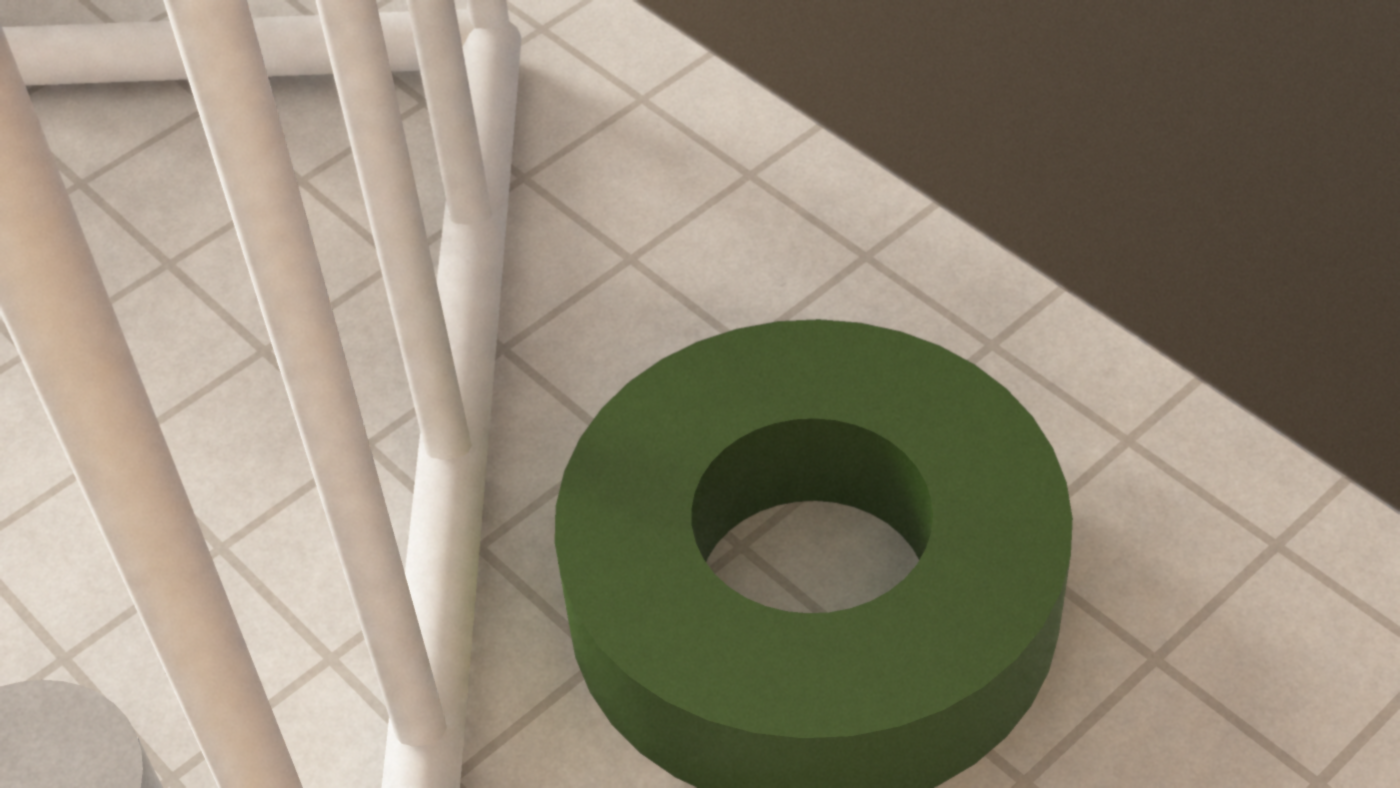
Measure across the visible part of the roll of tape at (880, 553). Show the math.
Physical span: about 6.7 cm
Endpoints: (556, 553), (1070, 553)
Span in the image = 1070 - 556 = 514 px
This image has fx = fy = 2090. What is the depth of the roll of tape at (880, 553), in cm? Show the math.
Distance from the camera = focal length * physical span / span in the image = 2090 * 6.7 / 514 = 27.2 cm
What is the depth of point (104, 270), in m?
0.339
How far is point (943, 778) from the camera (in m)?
0.271
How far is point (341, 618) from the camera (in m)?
0.293
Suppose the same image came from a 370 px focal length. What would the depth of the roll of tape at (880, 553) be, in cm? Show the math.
Distance from the camera = focal length * physical span / span in the image = 370 * 6.7 / 514 = 4.8 cm
